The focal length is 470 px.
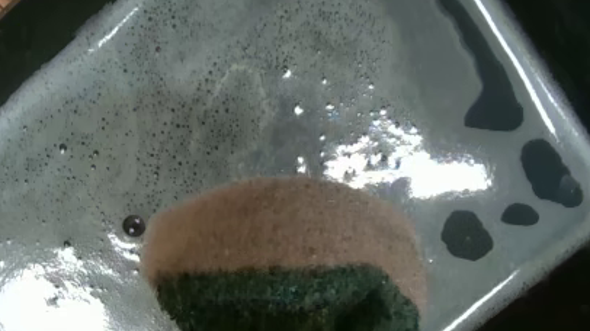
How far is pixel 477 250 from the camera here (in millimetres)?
176

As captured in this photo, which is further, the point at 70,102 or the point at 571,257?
the point at 571,257

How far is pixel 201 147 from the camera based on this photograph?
161 millimetres

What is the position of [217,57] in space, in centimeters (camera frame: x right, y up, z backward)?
(-2.6, 3.5, -15.7)

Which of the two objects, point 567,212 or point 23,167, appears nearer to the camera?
point 23,167

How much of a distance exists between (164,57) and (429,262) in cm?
11.8

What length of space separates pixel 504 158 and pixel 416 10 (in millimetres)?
61

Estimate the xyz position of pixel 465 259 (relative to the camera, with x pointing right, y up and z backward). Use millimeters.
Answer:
(63, -35, -176)

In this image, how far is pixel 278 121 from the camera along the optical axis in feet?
0.532

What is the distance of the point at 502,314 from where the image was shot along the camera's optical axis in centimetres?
17.8

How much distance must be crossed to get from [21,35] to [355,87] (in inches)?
4.00

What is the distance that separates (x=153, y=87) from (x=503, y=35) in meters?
0.119

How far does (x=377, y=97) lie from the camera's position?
0.539 ft

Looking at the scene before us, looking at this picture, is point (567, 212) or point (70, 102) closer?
point (70, 102)

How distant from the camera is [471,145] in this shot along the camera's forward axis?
170 millimetres

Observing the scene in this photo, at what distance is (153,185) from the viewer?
161 mm

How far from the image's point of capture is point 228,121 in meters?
0.161

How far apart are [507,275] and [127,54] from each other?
15.8cm

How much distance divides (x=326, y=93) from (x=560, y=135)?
85mm

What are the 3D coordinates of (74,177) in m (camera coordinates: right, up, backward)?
(-0.075, -0.004, -0.158)

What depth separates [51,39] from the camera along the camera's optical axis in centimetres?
14.1
